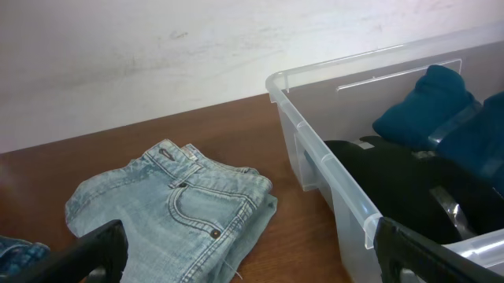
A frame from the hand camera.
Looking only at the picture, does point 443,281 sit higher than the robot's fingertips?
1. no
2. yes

1

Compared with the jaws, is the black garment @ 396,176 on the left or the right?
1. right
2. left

1

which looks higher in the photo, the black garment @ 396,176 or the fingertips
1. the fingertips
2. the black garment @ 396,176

2

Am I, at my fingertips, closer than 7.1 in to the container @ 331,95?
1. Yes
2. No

2

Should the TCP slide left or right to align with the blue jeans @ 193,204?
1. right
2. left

2

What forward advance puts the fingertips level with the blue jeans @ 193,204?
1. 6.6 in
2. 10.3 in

1

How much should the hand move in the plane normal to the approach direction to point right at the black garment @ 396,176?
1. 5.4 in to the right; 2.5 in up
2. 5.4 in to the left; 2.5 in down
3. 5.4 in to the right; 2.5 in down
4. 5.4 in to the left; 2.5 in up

3

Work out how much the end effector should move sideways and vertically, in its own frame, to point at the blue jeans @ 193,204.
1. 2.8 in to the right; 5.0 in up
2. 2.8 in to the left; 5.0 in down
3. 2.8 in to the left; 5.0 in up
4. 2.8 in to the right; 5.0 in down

2

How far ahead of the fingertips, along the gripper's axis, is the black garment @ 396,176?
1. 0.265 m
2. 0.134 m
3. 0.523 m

2

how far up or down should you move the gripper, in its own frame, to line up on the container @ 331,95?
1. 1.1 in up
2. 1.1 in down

2

